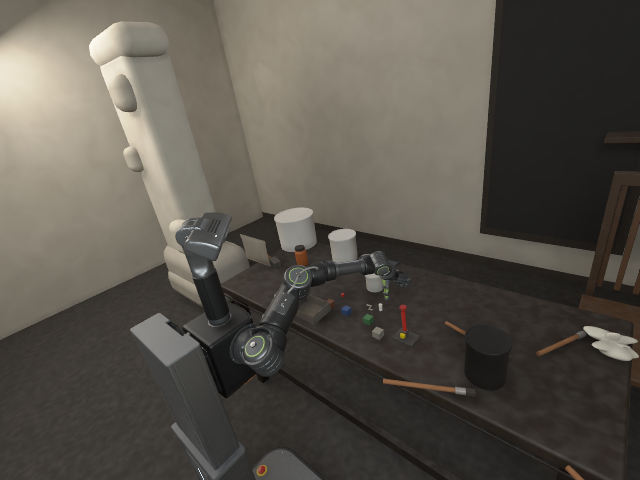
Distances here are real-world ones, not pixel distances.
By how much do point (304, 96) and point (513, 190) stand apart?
7.897 feet

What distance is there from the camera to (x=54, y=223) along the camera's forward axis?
3269mm

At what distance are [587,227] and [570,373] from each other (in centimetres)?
181.9

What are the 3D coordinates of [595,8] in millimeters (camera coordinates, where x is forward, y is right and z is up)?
(1902, 1625, 1365)

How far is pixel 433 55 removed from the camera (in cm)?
265.0

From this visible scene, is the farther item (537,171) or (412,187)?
(412,187)

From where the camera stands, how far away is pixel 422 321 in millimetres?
1371

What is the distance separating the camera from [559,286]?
8.652ft

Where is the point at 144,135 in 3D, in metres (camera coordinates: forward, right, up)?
(2.546, -1.385, 0.825)

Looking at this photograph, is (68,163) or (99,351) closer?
(99,351)

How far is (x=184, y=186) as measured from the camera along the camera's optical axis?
273.4 centimetres

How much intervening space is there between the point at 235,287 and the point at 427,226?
222.1cm

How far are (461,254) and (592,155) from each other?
1.32 m

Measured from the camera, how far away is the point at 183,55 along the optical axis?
12.776 ft

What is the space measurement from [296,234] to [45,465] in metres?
1.98

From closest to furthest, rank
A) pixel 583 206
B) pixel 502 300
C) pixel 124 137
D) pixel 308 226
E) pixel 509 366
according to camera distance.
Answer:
1. pixel 509 366
2. pixel 502 300
3. pixel 308 226
4. pixel 583 206
5. pixel 124 137

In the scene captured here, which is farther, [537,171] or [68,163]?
[68,163]

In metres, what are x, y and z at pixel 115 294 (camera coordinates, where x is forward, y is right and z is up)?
(3.607, -2.287, -0.610)

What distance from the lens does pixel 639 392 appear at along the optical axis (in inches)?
69.02

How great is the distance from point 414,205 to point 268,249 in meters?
1.86

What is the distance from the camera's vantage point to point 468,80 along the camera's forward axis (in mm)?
2558

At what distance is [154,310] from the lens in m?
3.19

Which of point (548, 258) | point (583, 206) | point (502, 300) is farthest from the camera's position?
point (548, 258)
